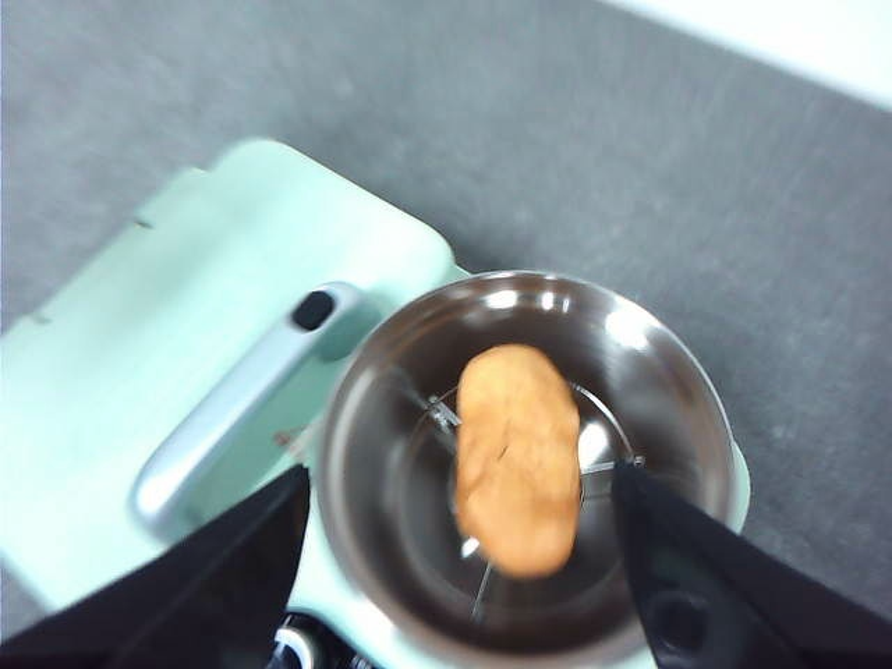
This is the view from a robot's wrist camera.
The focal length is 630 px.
to reach the steamer seen at 528,462 do the jaws go right? True or false? True
Along the gripper's pointing direction, would the steamer seen at 528,462 lie beyond a 2.4 inches advance? True or false? True
